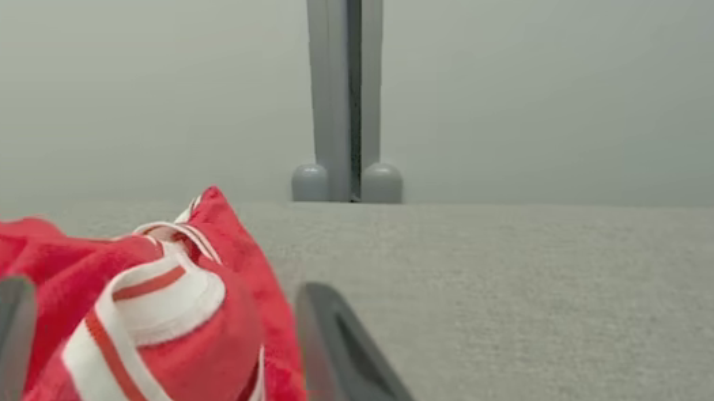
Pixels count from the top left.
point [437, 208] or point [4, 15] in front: Point [437, 208]
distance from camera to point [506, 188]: 70.5 cm
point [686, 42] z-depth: 62.7 cm
